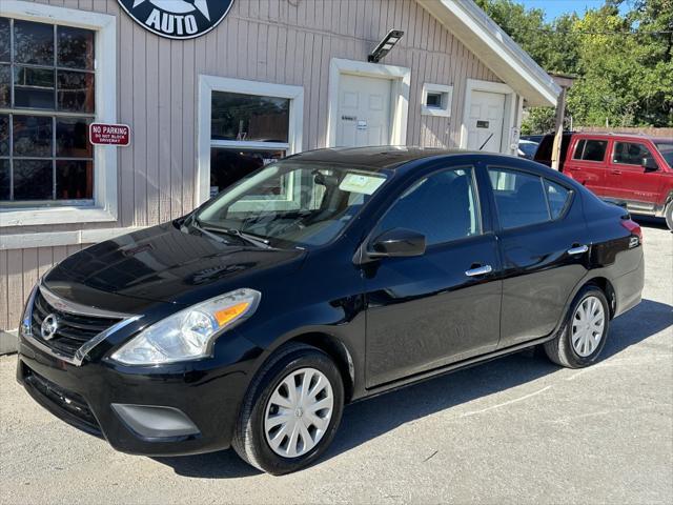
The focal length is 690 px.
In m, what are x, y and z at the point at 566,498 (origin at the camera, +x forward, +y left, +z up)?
(3.57, -1.19, -1.27)

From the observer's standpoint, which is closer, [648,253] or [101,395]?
[101,395]

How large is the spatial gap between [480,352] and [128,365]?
7.81 ft

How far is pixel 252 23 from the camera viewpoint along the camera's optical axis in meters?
6.65

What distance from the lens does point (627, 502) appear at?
11.7ft

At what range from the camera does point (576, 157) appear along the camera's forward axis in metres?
15.2

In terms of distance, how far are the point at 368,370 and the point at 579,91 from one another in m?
33.6

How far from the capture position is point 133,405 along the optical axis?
10.6 ft

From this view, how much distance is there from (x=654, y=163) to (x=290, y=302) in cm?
1259

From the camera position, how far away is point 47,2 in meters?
5.38

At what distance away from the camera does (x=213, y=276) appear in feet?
11.7

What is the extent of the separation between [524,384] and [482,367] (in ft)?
1.40

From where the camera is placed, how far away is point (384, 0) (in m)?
7.64

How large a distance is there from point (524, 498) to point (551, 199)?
8.02 ft

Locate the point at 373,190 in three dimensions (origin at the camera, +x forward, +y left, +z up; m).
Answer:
(4.15, -0.22, 0.37)

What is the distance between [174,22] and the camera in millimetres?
6109

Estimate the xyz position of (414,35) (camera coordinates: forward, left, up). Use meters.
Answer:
(8.04, -0.91, 2.53)

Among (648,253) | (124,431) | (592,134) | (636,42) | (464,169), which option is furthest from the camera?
(636,42)

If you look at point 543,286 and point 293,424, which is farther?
point 543,286

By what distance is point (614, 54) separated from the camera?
3416cm

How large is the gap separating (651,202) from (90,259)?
41.4 feet

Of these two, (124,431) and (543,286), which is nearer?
(124,431)

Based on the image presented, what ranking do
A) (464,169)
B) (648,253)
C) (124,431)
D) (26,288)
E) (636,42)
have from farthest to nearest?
1. (636,42)
2. (648,253)
3. (26,288)
4. (464,169)
5. (124,431)
